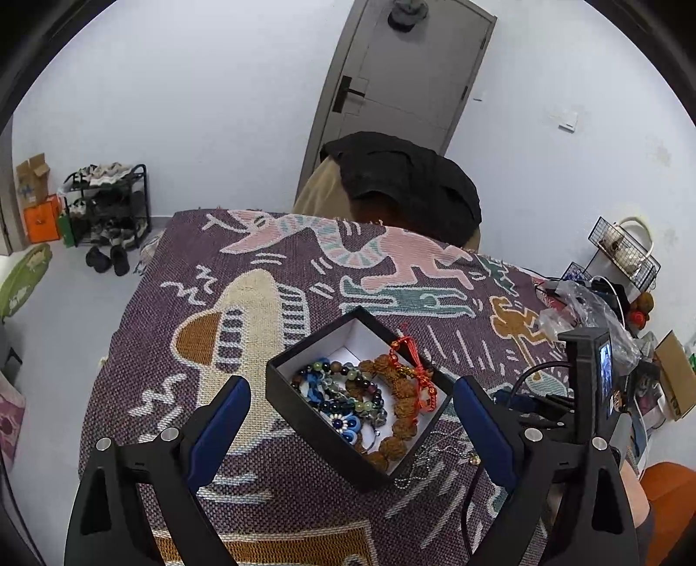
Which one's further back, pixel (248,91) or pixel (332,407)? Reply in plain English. Pixel (248,91), I'd say.
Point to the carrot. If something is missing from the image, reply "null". null
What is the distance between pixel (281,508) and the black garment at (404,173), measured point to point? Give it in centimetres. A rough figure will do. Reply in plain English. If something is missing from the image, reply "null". The distance is about 70 centimeters.
